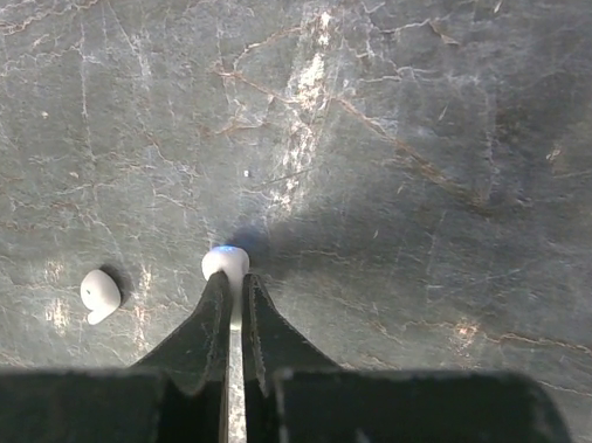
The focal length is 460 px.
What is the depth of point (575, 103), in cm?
10.1
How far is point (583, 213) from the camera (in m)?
0.108
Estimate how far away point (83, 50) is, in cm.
16.2
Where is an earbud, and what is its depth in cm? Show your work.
Location: (100, 291)
Opposite edges: (82, 300), (118, 291)
Size in the image = √((118 − 82)² + (300 − 291)²) = 37 px
True size ≈ 1.5 cm
Distance from the camera = focal length × true size ÷ size in the image = 460 × 1.5 ÷ 37 = 18.6 cm
